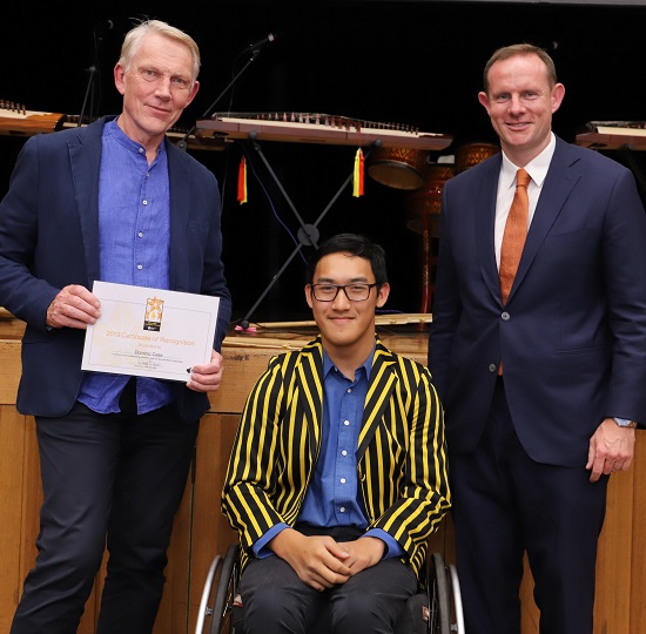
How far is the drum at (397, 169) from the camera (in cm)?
501.2
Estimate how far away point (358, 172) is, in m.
4.281
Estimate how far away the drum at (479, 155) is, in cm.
512.1
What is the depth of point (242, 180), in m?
4.328
